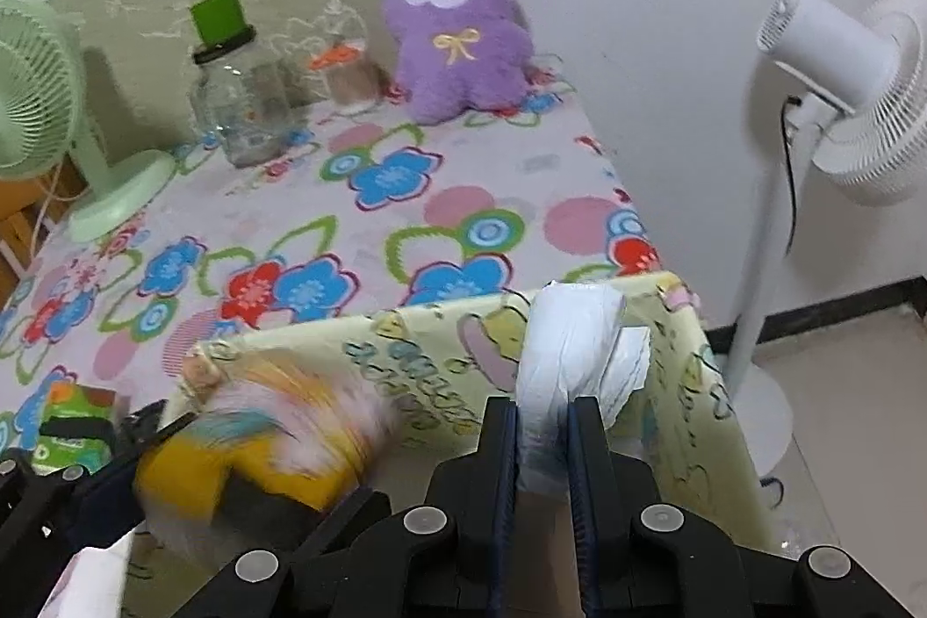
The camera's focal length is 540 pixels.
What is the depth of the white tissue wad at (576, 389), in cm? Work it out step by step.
True size: about 2.9 cm
Endpoints: (517, 380), (627, 398)
Size in pixels = sqrt((627 - 517)^2 + (398 - 380)^2) = 111 px
Distance from the camera = focal length * true size / size in pixels = 540 * 2.9 / 111 = 14.1 cm
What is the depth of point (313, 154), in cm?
50.7
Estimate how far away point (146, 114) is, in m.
0.569
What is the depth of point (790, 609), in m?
0.062
